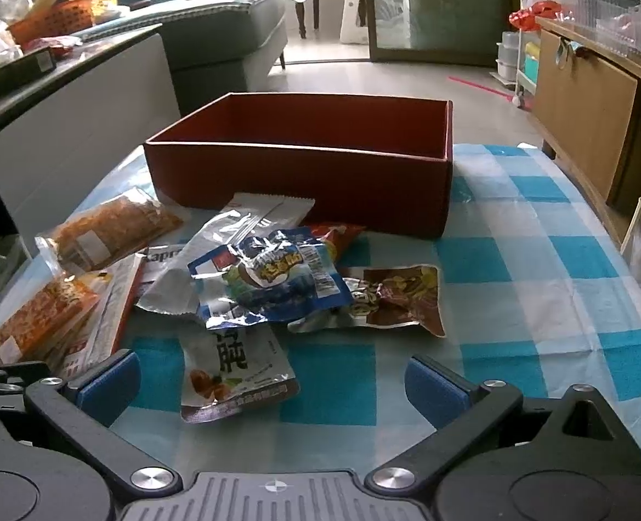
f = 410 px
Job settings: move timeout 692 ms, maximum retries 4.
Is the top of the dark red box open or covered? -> Open
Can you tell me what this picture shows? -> A gripper reaches toward a pile of snack packets in front of a dark red box on a blue and white checkered tablecloth.
Would you say the red box at column 304, row 177 sits under 0.81 m away from the camera? True or false? -> True
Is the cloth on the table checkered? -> Yes, it is
Camera-to-spot at column 429, row 91 range? -> 1.444 m
does the spot at column 119, row 59 exceed 1.5 m in distance from the camera
True or false? -> False
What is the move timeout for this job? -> 692 ms
Is the spot at column 430, row 481 nearer the camera than the spot at column 287, row 376 is? True or false? -> True
